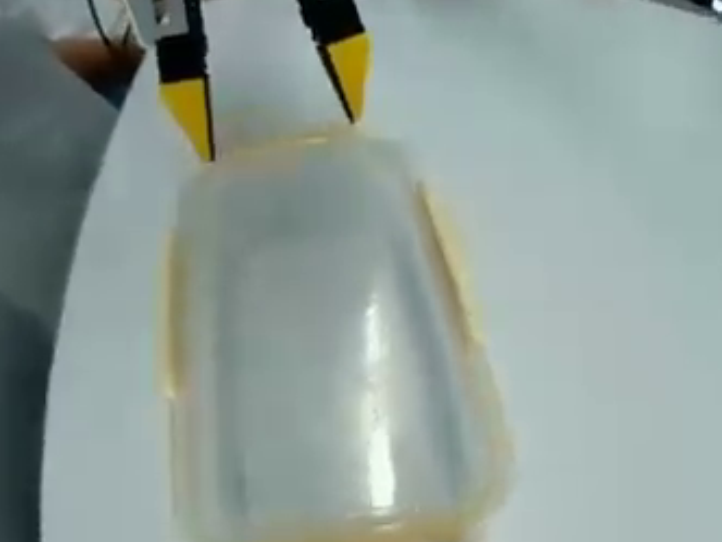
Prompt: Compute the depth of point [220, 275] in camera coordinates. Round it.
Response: 26 cm

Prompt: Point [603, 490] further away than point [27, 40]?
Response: no

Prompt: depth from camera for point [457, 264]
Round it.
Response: 26 cm

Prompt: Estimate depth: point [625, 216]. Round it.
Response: 28 cm

